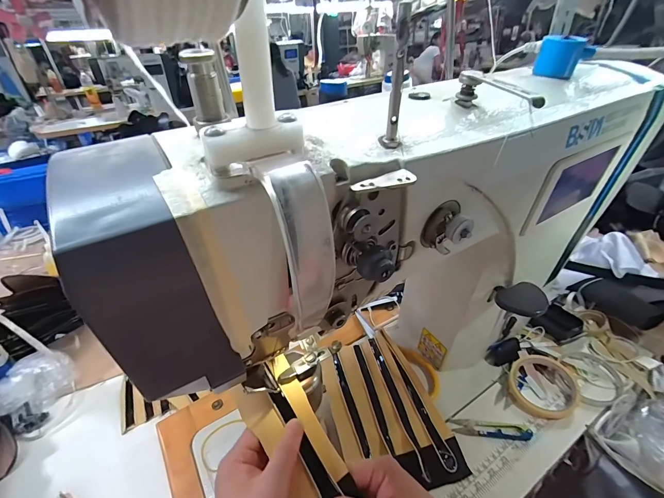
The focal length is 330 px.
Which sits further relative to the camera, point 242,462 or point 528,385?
point 528,385

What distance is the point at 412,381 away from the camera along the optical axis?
48.3cm

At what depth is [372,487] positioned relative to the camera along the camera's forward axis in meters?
0.284

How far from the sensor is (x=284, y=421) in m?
0.303

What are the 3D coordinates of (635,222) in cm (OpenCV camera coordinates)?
(70.7, -6.1, 76.2)

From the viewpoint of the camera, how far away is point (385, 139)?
20.6 cm

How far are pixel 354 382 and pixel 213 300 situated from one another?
38.2 centimetres

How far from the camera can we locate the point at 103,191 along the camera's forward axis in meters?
0.147

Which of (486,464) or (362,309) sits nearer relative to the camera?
(486,464)

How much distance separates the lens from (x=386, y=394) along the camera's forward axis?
484 millimetres

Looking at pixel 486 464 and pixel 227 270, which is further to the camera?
pixel 486 464

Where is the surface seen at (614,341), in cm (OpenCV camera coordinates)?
(46.8, 15.2, 54.1)

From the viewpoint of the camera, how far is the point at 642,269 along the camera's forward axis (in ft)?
1.877

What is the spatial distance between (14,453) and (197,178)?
584 millimetres

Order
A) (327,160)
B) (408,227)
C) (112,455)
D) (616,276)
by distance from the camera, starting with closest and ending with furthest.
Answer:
(327,160) < (408,227) < (112,455) < (616,276)

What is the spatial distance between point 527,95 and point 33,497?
689 mm

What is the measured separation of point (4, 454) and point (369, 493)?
0.519m

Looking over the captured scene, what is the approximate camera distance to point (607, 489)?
1.515 feet

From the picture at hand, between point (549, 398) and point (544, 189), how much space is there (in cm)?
35.7

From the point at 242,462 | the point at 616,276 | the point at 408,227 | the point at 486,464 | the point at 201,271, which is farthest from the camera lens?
the point at 616,276

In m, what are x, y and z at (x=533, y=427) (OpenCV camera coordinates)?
(0.278, 0.246, 0.451)

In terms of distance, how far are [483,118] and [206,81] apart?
0.192 metres

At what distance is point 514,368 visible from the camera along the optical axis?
512mm
